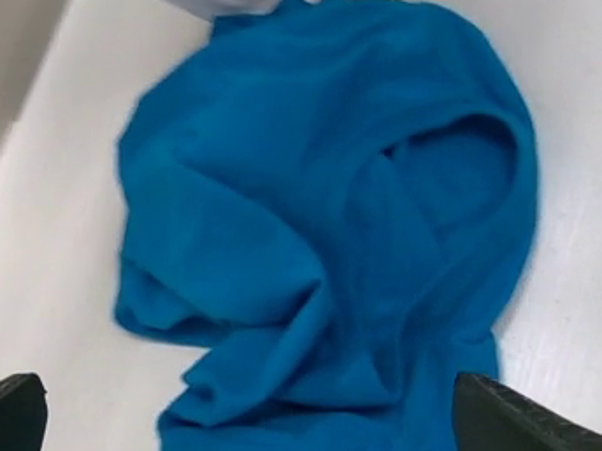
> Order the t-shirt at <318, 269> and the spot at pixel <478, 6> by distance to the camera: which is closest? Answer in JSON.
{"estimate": "t-shirt at <318, 269>"}
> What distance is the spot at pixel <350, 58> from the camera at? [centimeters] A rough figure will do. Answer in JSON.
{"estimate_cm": 45}
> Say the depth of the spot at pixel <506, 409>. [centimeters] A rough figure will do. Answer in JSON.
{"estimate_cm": 12}
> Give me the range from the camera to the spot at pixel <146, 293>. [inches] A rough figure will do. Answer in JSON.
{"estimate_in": 19}
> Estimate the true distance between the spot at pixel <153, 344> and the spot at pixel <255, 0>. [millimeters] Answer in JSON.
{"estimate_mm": 271}
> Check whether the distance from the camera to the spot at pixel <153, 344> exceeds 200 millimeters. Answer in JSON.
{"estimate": true}
